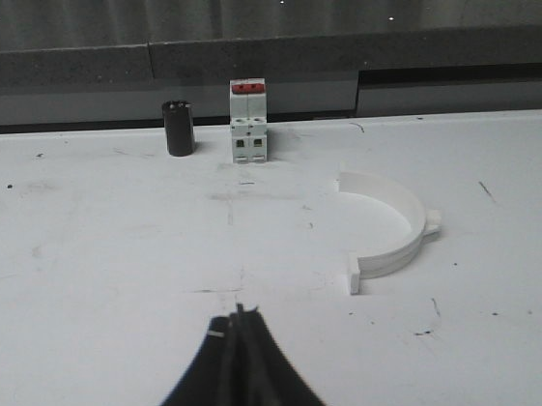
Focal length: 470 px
Input: How far left or right of the fingertips is the cylinder?
Output: 2 inches left
Input: Would you say the breaker is less than 20 inches from the gripper's fingertips? Answer yes or no.
Output: yes
